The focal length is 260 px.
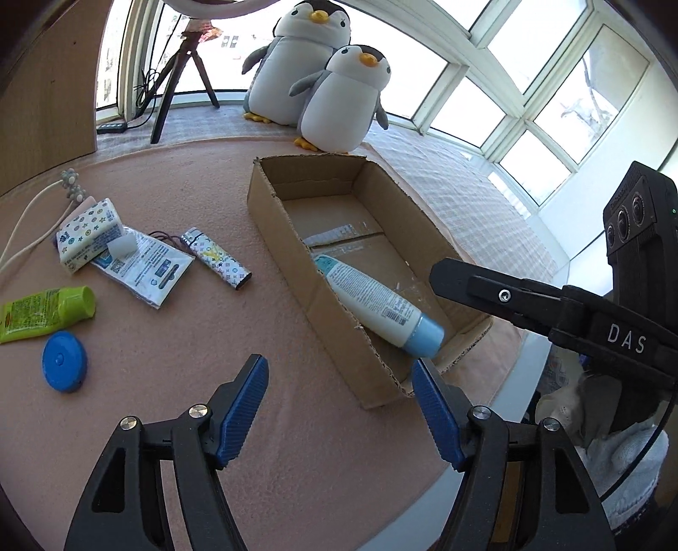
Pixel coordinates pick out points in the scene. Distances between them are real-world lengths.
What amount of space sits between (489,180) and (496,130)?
555mm

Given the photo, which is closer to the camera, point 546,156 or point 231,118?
point 231,118

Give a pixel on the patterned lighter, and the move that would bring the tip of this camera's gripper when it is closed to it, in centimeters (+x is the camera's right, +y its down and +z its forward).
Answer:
[216,259], offset (-11.3, -6.2, 8.8)

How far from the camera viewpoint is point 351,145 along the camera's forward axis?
1.330 feet

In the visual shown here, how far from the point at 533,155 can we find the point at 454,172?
3.082 feet

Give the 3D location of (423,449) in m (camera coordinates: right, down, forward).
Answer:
(0.078, 0.151, 0.204)

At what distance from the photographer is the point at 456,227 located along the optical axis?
0.464m

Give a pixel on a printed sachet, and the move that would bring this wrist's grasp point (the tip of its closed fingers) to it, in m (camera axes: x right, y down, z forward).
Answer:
(144,267), offset (-0.172, -0.054, 0.051)

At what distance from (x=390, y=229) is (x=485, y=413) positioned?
0.288 metres

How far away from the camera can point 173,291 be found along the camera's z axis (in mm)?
195

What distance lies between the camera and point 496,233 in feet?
1.848

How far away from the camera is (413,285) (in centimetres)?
30.5

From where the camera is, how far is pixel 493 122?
1.021 meters

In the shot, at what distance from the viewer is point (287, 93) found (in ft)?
1.198

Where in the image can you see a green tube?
(43, 314)

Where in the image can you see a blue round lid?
[64,360]

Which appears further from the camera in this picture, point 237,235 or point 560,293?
point 237,235

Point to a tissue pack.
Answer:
(85, 233)

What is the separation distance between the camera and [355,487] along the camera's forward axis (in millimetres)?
165

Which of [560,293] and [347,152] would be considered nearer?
[560,293]

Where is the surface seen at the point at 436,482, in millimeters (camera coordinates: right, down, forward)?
(92, 186, 188)

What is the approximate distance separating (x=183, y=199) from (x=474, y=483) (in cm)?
33.3
